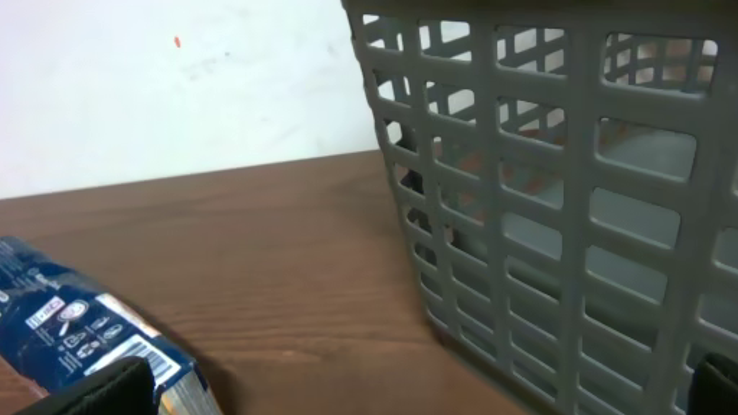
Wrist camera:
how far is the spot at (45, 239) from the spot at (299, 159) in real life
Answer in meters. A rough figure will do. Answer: 0.31 meters
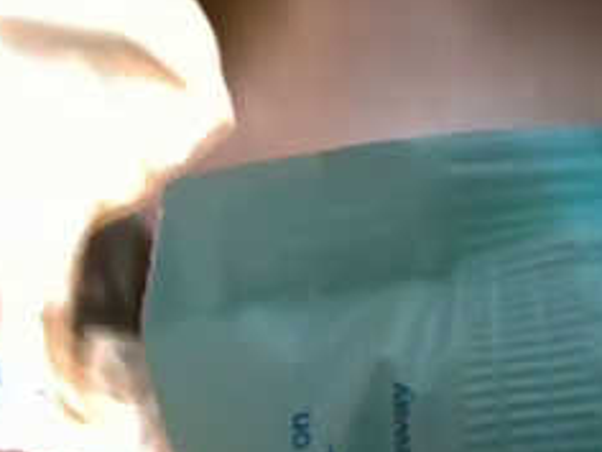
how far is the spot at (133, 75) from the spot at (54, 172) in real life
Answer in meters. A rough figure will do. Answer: 0.04 meters
